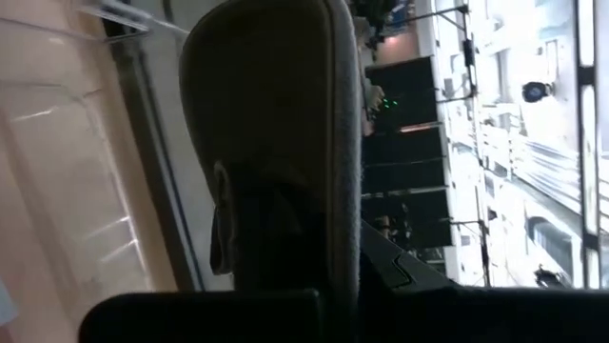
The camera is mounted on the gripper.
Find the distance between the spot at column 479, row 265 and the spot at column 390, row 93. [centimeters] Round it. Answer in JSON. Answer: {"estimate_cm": 233}
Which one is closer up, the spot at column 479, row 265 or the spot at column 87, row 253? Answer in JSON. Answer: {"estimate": "spot at column 87, row 253"}
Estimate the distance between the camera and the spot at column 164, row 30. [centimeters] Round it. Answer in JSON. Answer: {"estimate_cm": 32}
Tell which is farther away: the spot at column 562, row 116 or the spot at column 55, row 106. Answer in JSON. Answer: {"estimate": "spot at column 562, row 116"}
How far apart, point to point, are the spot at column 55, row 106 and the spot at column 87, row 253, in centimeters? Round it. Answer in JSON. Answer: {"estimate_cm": 10}
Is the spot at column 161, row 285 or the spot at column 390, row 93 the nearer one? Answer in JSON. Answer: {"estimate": "spot at column 161, row 285"}
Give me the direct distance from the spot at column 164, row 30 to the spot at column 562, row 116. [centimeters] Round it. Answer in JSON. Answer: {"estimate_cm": 402}
